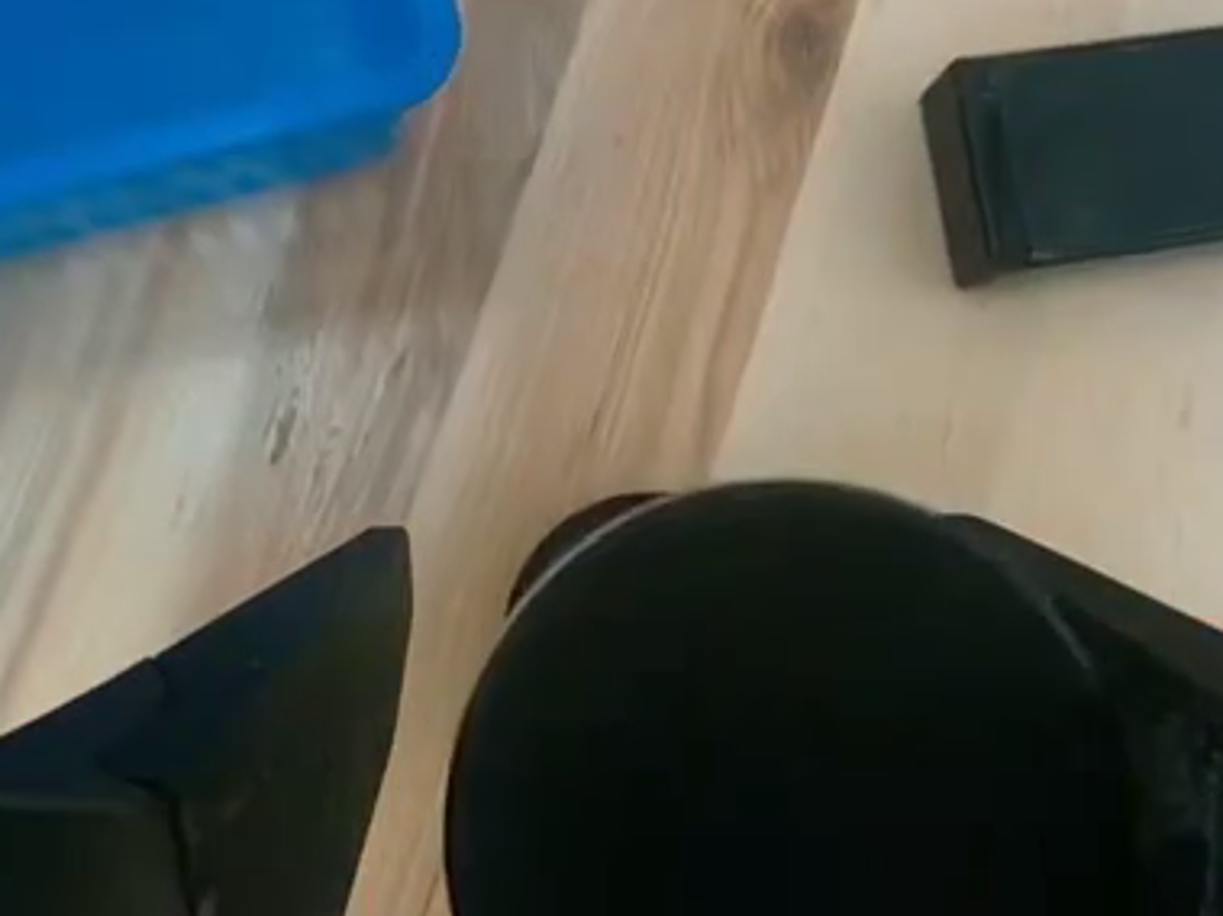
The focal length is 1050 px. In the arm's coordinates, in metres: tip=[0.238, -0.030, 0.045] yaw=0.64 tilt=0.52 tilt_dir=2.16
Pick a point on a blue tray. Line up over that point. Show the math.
Blue tray: pixel (4, 17)
Going straight down, the gripper lands at: (684, 562)
Gap right in the picture ≈ -0.107 m
Gap up in the picture ≈ 0.089 m
Picture right, in the arm's axes = (cos(yaw), sin(yaw)) = (cos(0.64), sin(0.64)) = (0.802, 0.597)
Picture up, in the arm's axes = (-sin(yaw), cos(yaw)) = (-0.597, 0.802)
Move = gap right × picture right + gap up × picture up = -0.107 × (0.802, 0.597) + 0.089 × (-0.597, 0.802) = (-0.139, 0.007) m
Target = tip + move = (0.238, -0.030) + (-0.139, 0.007) = (0.099, -0.023) m
Distance to move = √((-0.139)² + 0.007²) = 0.139 m
Lined up to begin with (within 0.02 m)? 0.139 ≥ 0.02, so no
